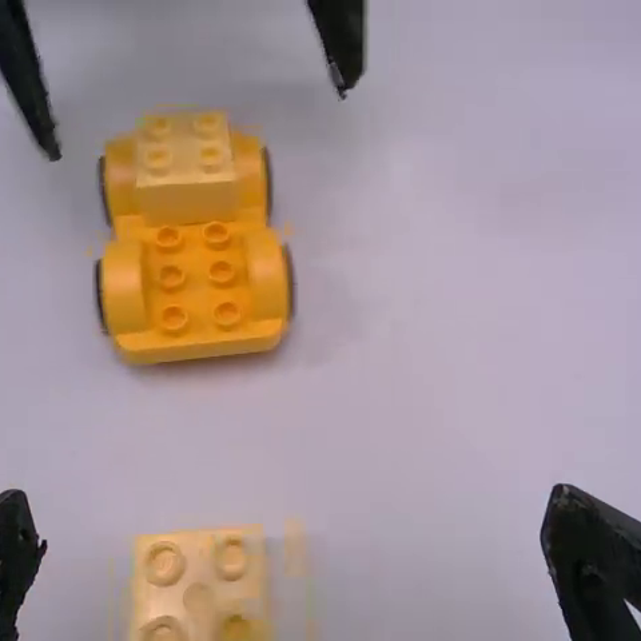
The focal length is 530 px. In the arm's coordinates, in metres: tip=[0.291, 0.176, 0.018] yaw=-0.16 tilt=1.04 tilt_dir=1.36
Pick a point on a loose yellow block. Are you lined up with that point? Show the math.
Loose yellow block: at (198, 593)
Spot straight below the gripper: (271, 570)
Error right in the picture: about -0.019 m
Error up in the picture: about -0.008 m
Picture right, in the arm's axes = (cos(yaw), sin(yaw)) = (cos(-0.16), sin(-0.16)) = (0.987, -0.159)
Picture up, in the arm's axes = (-sin(yaw), cos(yaw)) = (0.159, 0.987)
Move = error right * picture right + error up * picture up = -0.019 * (0.987, -0.159) + (-0.008) * (0.159, 0.987) = (-0.020, -0.005) m
New position = tip + move = (0.291, 0.176) + (-0.020, -0.005) = (0.271, 0.171) m
Distance to move = sqrt((-0.020)^2 + (-0.005)^2) = 0.021 m
Lined up (within 0.02 m)? 0.021 >= 0.02, so no
